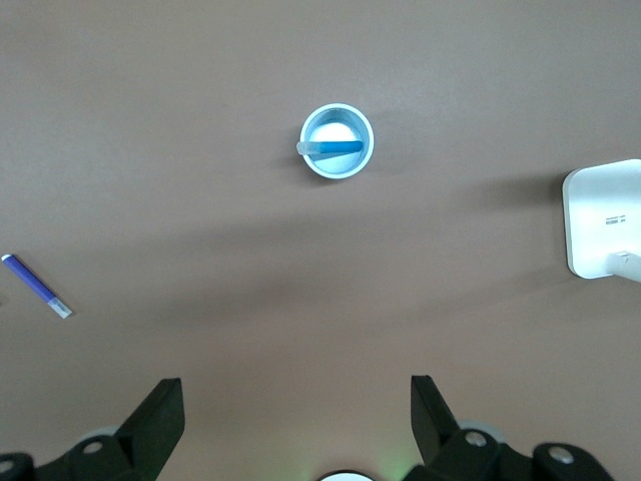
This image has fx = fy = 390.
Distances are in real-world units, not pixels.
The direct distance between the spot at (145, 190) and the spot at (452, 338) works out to 53.2 cm.
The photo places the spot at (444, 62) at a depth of 53.8 cm.
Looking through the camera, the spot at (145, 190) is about 58.3 cm away.
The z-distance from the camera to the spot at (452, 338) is 62.5 cm.
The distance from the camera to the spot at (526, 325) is 61.8 cm.
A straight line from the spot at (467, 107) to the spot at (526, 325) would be 35.3 cm long.
